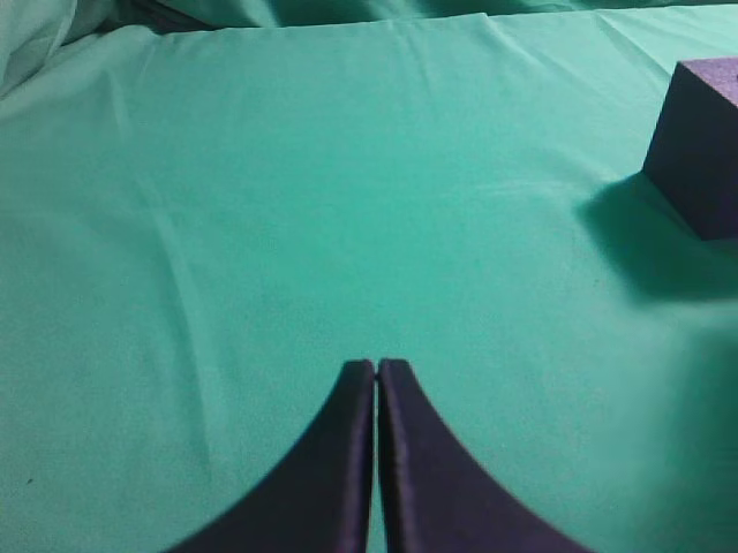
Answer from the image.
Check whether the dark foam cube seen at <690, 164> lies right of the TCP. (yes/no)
yes
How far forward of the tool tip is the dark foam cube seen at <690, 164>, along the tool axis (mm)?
around 241 mm
